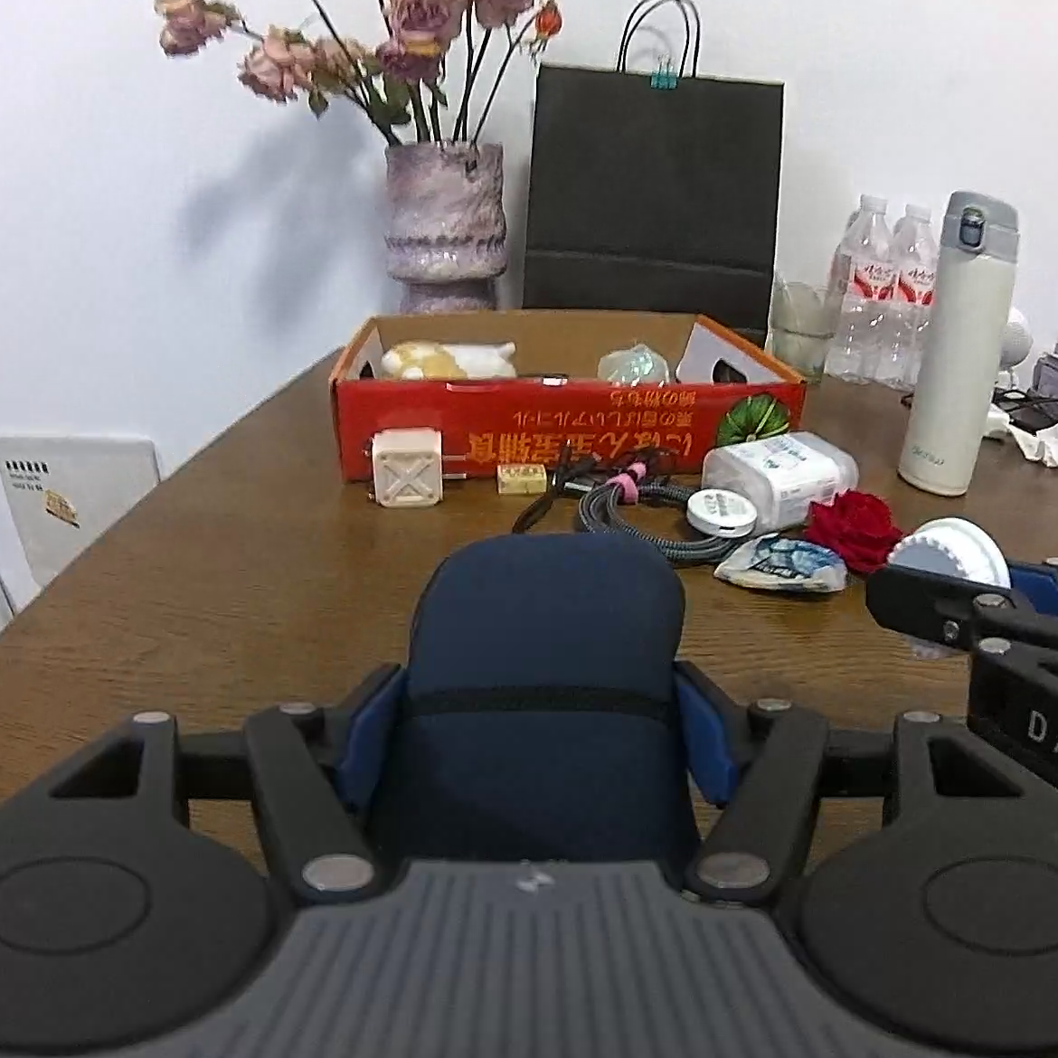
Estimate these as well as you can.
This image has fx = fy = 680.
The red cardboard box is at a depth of 0.43 m.
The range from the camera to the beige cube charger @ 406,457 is 0.40 m.
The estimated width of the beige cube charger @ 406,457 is 0.04 m.
